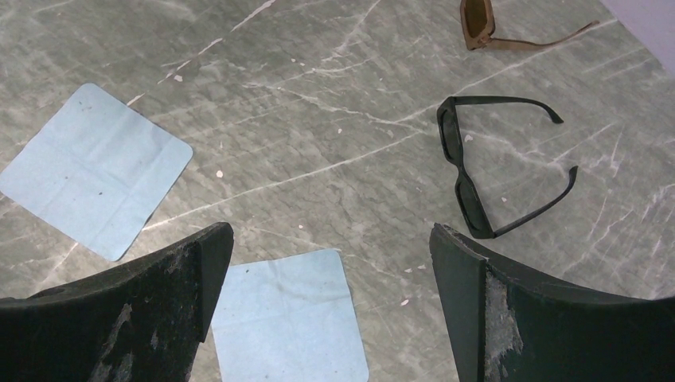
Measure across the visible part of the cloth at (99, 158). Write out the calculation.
Physical size ≈ 13.4 cm
Edges: (54, 226), (133, 110)
Size in the image = √((133 - 54)² + (226 - 110)²) = 140 px
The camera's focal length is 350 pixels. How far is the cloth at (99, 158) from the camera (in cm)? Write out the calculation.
Distance from the camera = focal length × physical size / size in the image = 350 × 13.4 / 140 = 33.5 cm
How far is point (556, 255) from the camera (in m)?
0.37
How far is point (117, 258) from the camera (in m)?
0.33
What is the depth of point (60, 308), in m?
0.06
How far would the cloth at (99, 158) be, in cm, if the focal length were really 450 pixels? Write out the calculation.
Distance from the camera = focal length × physical size / size in the image = 450 × 13.4 / 140 = 43.1 cm
